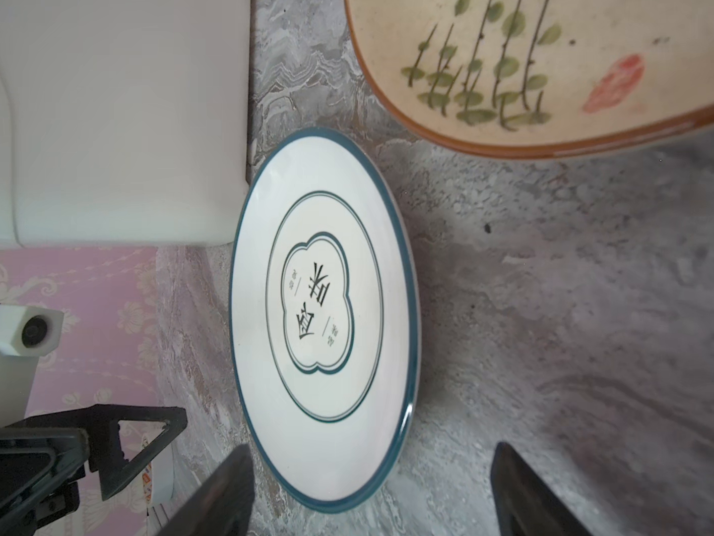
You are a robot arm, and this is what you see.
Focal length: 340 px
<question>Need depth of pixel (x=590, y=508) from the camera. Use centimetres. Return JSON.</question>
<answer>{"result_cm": 9.3}</answer>
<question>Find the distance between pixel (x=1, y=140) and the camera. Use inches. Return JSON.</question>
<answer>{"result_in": 7.0}</answer>
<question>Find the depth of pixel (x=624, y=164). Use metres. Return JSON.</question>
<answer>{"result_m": 0.088}</answer>
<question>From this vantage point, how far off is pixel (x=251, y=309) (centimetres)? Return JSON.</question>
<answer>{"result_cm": 24.5}</answer>
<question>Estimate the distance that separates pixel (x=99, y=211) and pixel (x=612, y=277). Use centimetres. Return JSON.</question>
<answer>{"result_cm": 25.8}</answer>
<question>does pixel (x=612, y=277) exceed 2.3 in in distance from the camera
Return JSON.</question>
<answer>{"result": true}</answer>
